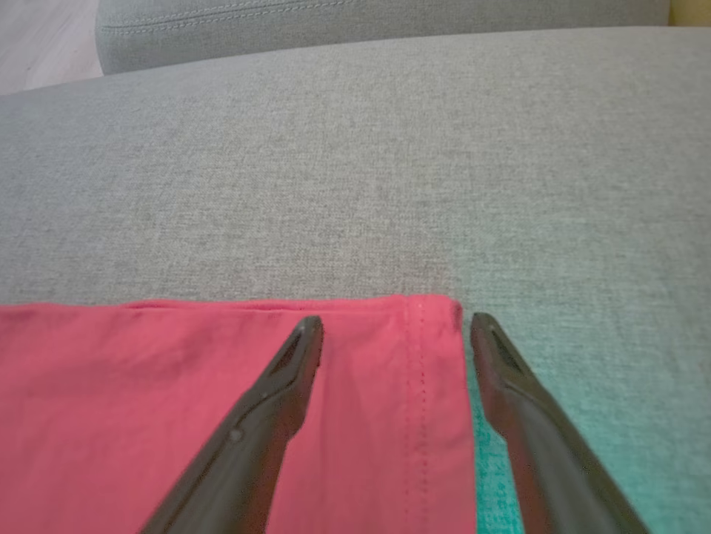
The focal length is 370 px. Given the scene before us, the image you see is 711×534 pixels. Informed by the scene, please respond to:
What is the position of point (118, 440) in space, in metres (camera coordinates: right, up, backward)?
(-0.071, -0.052, -0.109)

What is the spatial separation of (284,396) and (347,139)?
11.8cm

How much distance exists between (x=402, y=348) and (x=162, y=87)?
0.207 meters

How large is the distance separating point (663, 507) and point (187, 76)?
11.18 inches

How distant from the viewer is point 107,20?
36.4 cm

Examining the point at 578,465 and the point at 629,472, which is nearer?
the point at 578,465

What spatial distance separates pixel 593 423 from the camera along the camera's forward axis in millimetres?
90

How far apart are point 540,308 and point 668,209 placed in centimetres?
6.2

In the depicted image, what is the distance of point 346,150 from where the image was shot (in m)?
0.158

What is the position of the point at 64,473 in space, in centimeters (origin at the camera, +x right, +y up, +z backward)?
(-8.6, -6.1, -10.7)

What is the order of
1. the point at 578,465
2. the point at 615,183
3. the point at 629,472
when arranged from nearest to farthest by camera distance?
the point at 578,465 → the point at 629,472 → the point at 615,183

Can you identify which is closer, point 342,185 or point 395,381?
point 395,381

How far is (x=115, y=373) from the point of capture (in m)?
0.119

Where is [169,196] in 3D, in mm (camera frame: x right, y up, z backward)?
(-77, 29, -160)

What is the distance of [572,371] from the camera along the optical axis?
0.097 m

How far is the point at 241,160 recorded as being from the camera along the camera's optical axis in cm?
16.5

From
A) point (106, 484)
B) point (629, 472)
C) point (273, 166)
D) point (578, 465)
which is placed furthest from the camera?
point (273, 166)

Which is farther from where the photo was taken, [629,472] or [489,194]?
[489,194]

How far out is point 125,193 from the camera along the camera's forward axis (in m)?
0.167

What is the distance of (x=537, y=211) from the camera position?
0.413 feet

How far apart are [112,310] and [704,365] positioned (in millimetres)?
189

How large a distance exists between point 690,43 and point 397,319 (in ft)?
0.724

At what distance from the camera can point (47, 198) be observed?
176 millimetres
